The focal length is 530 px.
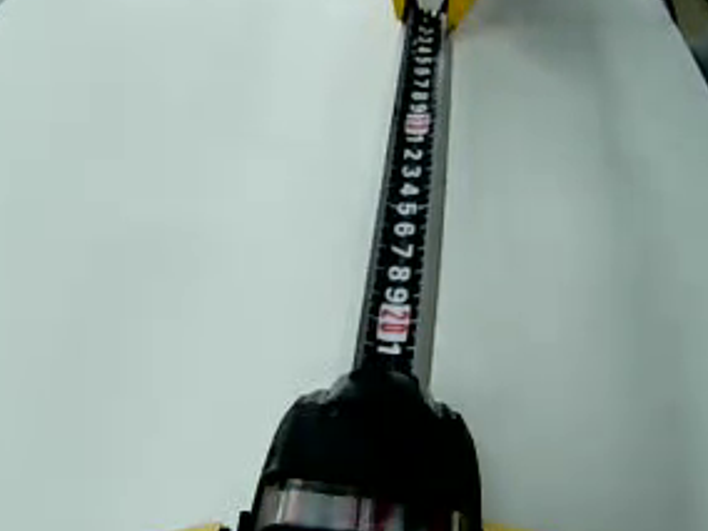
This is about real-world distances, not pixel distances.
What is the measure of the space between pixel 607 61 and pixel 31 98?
36.3cm

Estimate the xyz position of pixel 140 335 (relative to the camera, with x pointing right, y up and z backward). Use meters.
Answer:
(-0.084, -0.027, -0.195)

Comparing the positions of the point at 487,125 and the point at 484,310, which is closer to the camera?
the point at 484,310

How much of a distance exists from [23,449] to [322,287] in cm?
13.7

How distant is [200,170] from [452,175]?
0.117m

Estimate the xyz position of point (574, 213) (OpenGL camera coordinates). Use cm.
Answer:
(9.9, 2.4, -22.4)

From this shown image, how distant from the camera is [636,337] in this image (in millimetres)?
191

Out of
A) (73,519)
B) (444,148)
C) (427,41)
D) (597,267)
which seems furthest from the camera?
(427,41)

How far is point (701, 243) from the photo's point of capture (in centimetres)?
21.5

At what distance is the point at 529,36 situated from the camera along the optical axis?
0.298 meters

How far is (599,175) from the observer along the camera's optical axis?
23.6cm

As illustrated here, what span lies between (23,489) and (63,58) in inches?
10.74

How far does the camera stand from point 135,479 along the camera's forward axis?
6.51 inches

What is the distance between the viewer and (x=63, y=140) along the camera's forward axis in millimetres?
255

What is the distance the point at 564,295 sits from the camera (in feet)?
0.663

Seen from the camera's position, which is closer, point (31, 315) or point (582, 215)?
point (31, 315)

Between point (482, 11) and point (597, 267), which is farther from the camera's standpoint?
point (482, 11)

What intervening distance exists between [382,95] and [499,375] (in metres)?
0.155

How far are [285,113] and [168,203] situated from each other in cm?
7.5

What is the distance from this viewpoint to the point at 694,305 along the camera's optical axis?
0.198 metres

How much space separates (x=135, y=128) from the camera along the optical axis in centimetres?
25.7

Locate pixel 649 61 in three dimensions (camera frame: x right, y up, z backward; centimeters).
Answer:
(19.3, 13.6, -29.2)

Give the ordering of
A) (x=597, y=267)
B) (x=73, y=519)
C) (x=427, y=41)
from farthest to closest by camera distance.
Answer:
(x=427, y=41) > (x=597, y=267) > (x=73, y=519)
